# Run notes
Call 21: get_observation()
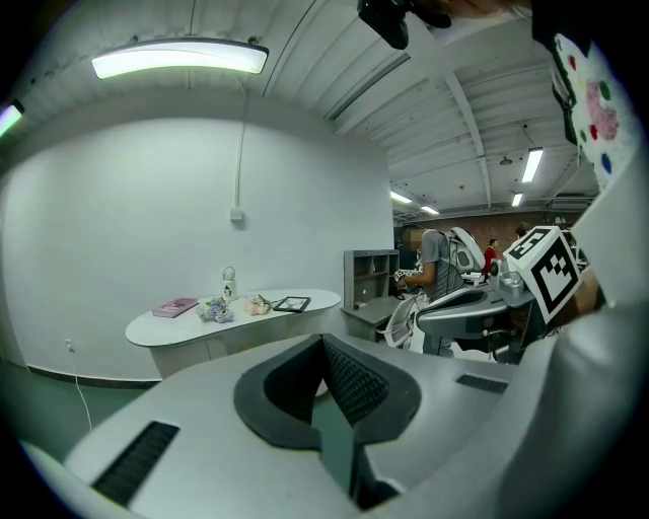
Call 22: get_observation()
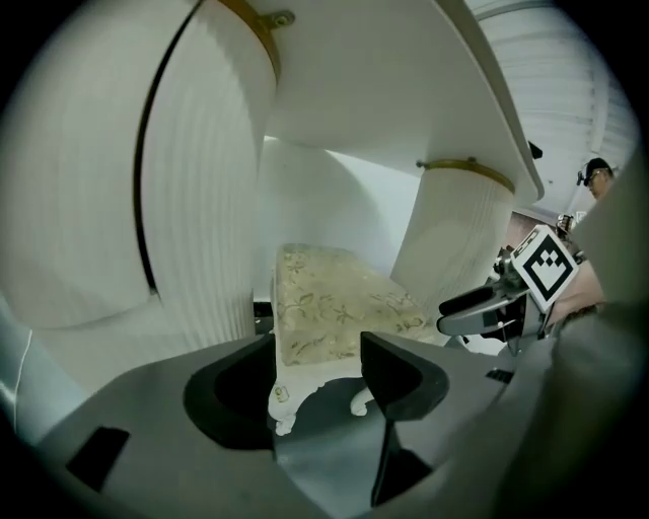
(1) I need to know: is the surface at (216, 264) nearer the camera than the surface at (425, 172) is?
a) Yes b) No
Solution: a
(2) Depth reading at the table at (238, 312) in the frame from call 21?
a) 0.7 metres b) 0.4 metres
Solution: a
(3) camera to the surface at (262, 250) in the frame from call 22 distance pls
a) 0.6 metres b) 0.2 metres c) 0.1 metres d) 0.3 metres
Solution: a
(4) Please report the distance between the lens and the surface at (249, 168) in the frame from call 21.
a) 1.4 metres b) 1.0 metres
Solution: b
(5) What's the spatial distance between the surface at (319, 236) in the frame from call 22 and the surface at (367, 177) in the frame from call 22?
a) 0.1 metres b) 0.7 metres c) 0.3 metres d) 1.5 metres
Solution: c
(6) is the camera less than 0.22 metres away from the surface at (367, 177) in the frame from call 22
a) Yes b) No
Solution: b
